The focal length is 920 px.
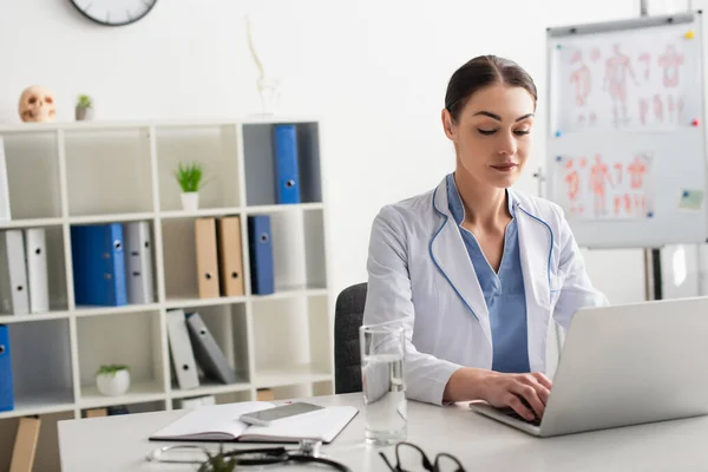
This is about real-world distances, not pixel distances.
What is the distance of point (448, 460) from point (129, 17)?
8.36 feet

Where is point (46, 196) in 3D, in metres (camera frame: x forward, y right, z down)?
(3.26, -1.09, -0.14)

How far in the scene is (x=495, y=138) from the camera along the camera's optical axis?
184 cm

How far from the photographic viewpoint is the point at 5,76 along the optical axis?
321cm

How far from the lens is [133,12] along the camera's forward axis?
10.9 feet

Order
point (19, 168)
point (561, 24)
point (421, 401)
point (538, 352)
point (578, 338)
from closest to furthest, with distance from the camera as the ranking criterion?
point (578, 338), point (421, 401), point (538, 352), point (19, 168), point (561, 24)

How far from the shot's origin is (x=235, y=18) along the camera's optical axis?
135 inches

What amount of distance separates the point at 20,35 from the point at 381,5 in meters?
1.35

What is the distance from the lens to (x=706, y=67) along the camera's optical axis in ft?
11.8

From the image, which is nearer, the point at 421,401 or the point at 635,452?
the point at 635,452

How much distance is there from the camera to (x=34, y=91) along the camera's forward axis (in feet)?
10.0

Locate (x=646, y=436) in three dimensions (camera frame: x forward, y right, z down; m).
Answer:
(1.31, 0.42, 0.29)

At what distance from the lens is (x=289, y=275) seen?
352cm

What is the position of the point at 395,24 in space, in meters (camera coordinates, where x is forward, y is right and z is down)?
(3.63, 0.17, -0.84)

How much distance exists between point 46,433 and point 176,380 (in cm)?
50

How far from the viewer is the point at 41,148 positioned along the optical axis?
10.6 ft

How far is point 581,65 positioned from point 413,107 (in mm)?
670

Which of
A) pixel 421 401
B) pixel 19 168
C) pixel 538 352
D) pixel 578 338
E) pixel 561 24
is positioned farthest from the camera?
pixel 561 24

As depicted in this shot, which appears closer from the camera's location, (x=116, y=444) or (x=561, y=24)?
(x=116, y=444)

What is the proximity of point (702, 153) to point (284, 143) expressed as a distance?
4.88ft

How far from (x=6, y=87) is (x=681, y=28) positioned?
2406mm

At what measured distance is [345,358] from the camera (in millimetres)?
2045

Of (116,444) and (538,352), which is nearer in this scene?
(116,444)
